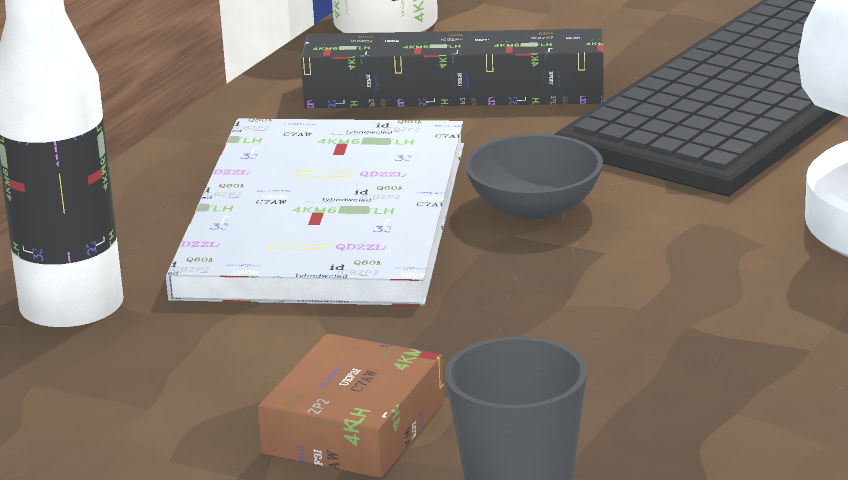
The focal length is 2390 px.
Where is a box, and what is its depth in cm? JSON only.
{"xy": [453, 68], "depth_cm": 159.0}
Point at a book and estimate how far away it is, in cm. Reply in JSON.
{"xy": [321, 213], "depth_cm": 142.9}
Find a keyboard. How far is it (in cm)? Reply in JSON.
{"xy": [713, 106], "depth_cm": 154.4}
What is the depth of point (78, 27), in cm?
206.9
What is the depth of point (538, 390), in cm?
115.9
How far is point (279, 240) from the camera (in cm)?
139.9
